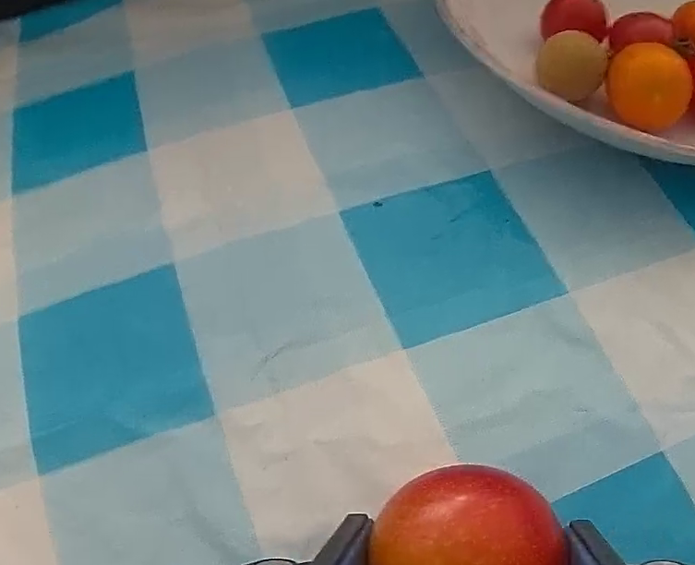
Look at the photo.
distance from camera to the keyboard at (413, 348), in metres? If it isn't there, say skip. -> skip
Estimate the camera's range to the red fruit at (469, 561). Measure in metres. If it isn't there, say skip. -> 0.12 metres
pixel (193, 560) further from lens than pixel (645, 25)
(Y/N) -> N
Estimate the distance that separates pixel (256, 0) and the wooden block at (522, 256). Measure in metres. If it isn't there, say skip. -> skip
Is the table at (127, 344) nearer than 0.09 metres to the camera or not? (Y/N)
If it isn't there, say skip. -> N
